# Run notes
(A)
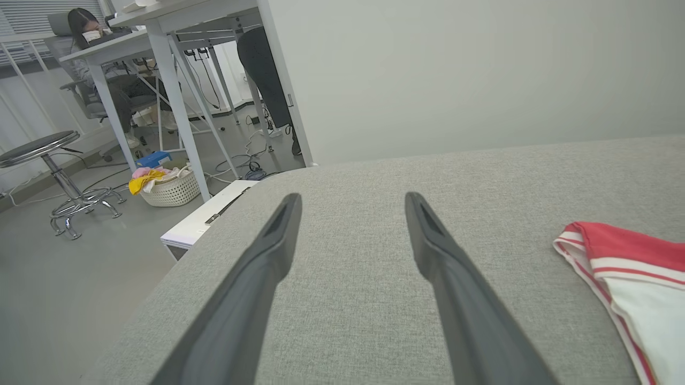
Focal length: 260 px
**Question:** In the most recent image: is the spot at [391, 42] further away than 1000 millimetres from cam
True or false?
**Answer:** false

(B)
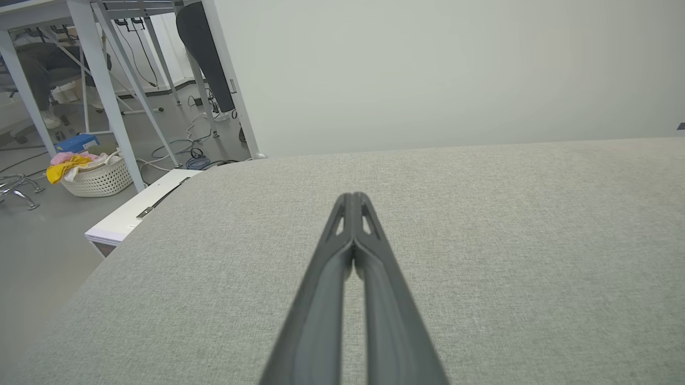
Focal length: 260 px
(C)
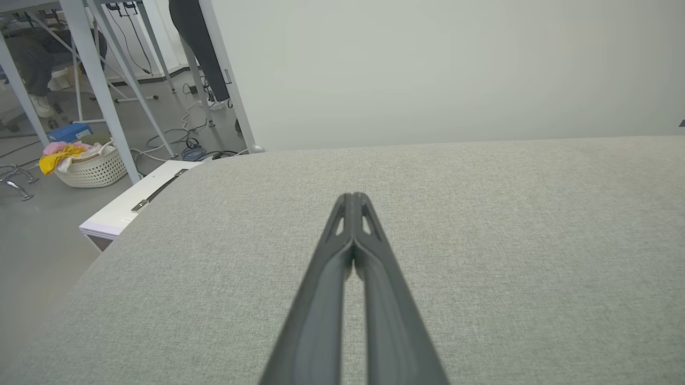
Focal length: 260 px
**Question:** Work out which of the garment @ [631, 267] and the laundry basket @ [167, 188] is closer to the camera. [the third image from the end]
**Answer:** the garment

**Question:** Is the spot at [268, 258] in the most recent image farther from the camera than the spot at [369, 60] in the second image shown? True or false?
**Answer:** false

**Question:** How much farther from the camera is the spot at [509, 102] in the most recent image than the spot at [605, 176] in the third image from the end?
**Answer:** 324 millimetres

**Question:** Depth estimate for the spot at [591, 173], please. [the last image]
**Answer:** 342 millimetres

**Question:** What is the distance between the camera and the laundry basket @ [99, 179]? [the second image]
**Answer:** 1103 millimetres

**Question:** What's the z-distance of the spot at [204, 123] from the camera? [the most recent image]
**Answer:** 1663 millimetres

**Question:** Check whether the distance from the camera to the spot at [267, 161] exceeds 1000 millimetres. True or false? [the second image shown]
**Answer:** false

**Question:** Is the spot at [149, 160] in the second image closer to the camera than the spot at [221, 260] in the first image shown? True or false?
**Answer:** false

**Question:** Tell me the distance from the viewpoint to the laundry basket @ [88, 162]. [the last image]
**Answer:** 1062 millimetres

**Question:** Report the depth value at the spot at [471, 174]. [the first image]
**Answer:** 365 millimetres

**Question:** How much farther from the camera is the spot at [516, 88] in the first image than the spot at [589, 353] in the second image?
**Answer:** 398 millimetres

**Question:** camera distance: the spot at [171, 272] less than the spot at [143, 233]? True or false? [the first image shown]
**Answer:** true

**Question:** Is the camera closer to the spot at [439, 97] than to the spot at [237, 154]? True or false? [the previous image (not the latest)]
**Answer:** true

